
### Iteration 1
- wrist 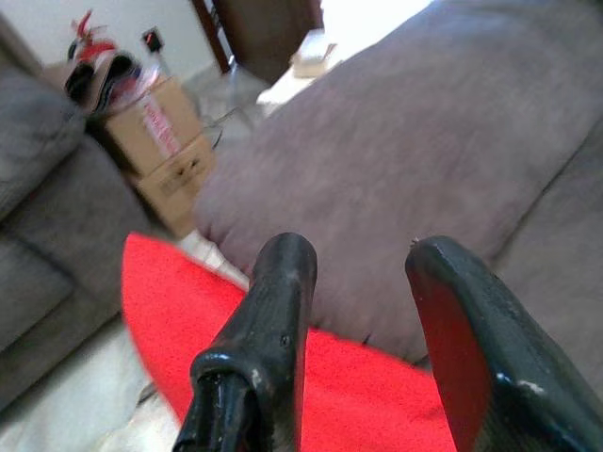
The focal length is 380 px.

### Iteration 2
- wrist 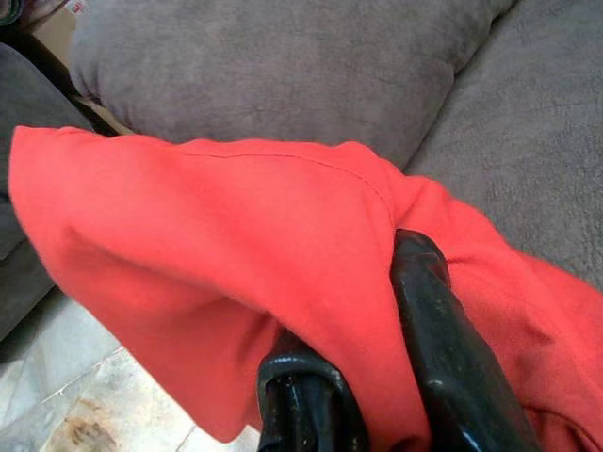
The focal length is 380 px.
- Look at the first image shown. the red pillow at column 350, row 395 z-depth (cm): 23.0
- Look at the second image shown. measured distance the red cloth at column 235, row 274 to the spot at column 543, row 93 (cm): 23.7
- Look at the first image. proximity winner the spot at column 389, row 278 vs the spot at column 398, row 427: spot at column 398, row 427
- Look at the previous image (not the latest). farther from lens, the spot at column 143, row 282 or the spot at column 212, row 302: spot at column 143, row 282
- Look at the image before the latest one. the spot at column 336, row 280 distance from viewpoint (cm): 28.3
